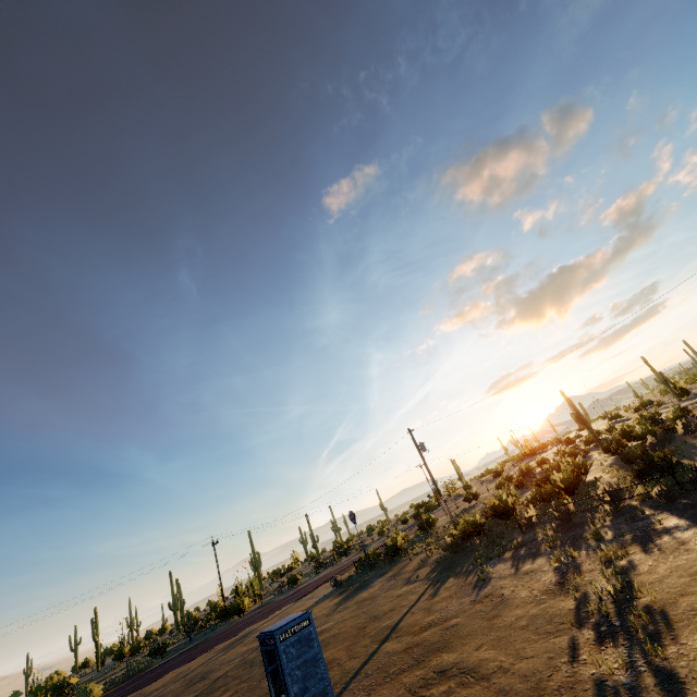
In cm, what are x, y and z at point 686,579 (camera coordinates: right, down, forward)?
(807, 553, 832)

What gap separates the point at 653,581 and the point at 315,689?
8.73 m

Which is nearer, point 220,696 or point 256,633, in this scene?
point 220,696

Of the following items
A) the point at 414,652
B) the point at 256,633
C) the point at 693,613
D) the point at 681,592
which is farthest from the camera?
the point at 256,633

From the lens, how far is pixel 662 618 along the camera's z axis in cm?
730

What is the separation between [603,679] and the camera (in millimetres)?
6316

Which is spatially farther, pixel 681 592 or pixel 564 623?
pixel 564 623

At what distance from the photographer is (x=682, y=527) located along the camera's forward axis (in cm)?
1115

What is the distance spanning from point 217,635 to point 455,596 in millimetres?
27336

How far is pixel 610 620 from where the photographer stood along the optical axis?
26.4ft

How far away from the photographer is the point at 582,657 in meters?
7.25

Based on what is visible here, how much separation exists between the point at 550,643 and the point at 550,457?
62.1 meters

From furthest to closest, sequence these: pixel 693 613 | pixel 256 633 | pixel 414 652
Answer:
1. pixel 256 633
2. pixel 414 652
3. pixel 693 613

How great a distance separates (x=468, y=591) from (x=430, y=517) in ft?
80.0

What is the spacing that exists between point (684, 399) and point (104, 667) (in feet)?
327

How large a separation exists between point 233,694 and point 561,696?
14266mm

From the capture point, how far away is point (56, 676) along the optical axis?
6438 centimetres

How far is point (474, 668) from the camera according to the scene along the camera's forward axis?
28.2 ft

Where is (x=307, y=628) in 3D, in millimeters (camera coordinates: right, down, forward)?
(-947, 6500, 8078)

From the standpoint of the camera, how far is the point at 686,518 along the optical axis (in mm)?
11648

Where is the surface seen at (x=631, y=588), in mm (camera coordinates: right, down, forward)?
(7292, 6196, 8992)

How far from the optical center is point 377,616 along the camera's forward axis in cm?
1605

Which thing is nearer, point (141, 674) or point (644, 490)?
point (644, 490)
